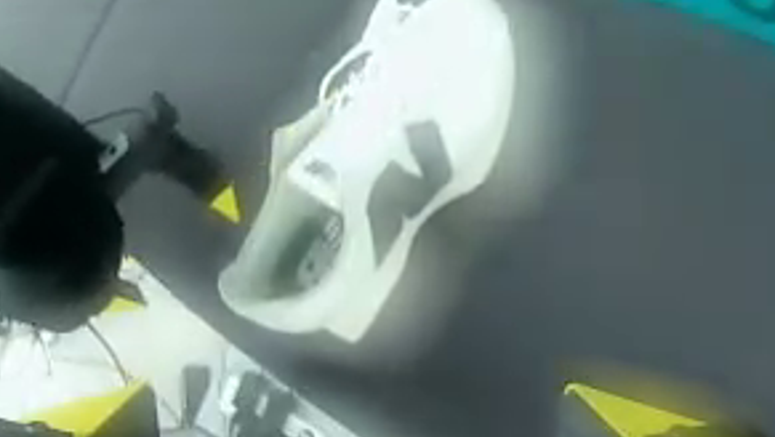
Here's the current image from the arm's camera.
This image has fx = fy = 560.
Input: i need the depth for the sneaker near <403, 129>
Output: About 366 millimetres
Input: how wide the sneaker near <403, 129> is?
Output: About 114 millimetres
